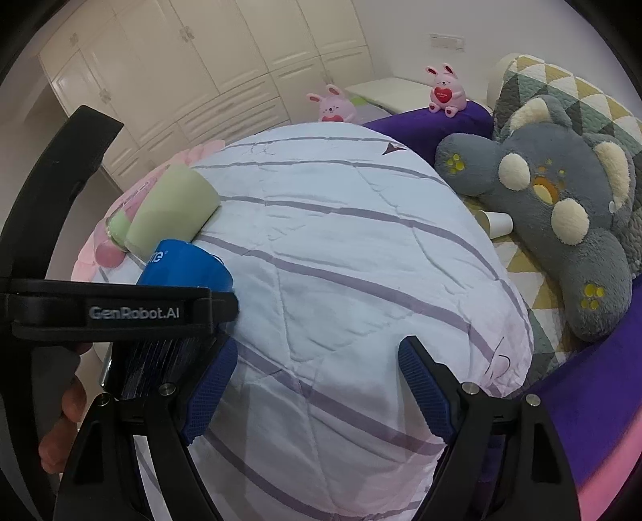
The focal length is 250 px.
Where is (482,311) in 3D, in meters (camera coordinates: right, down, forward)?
(0.097, 0.021, 0.120)

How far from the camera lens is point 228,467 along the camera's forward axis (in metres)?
0.10

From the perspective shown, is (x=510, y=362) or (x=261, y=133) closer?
(x=510, y=362)

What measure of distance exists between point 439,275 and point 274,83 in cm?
192.4

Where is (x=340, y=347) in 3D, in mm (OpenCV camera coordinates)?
(12, 38, 127)

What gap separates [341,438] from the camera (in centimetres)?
10.0

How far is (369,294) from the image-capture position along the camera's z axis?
5.49 inches

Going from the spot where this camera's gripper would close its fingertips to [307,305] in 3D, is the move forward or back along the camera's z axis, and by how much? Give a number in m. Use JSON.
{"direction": "forward", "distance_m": 0.020}

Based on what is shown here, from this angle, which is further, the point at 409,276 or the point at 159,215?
the point at 159,215

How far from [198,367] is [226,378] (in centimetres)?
1.9

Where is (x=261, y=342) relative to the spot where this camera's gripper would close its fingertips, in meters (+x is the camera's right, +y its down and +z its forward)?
(-0.034, 0.004, 0.015)

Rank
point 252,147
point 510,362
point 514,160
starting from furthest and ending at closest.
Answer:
point 514,160
point 252,147
point 510,362

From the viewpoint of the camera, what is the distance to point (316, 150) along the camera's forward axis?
0.873 feet

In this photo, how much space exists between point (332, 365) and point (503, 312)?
11.3cm

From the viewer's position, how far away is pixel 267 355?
0.453 feet

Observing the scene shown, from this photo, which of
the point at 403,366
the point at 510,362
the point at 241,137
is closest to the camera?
the point at 403,366

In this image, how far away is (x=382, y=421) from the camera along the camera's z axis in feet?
0.33

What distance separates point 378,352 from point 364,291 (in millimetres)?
38

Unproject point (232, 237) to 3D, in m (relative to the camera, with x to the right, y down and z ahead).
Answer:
(-0.077, -0.035, 0.218)

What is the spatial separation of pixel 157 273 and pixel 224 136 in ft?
6.33

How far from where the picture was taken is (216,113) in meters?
1.45

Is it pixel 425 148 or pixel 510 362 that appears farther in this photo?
pixel 425 148

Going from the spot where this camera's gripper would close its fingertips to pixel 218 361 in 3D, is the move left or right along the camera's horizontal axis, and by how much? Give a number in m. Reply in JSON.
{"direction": "left", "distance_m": 0.041}

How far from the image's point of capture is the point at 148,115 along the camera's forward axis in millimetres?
1253

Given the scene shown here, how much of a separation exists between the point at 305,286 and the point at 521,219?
545 mm

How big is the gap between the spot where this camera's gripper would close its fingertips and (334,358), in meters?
0.01

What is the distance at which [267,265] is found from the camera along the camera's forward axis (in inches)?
7.14
